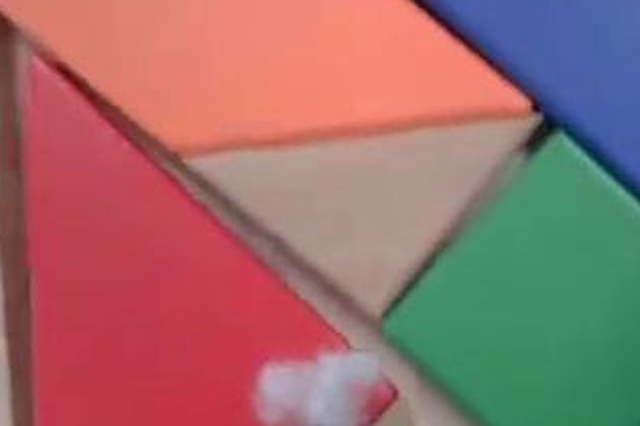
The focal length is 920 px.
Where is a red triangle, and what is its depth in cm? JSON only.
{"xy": [141, 364], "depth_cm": 12.8}
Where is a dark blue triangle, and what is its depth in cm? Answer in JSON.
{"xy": [626, 39], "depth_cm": 11.5}
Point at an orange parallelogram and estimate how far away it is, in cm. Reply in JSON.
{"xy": [263, 39], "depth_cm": 12.1}
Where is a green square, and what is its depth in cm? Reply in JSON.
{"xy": [565, 323], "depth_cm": 12.1}
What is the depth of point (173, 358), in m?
0.127
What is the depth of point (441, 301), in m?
0.122
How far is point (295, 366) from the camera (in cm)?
12.5
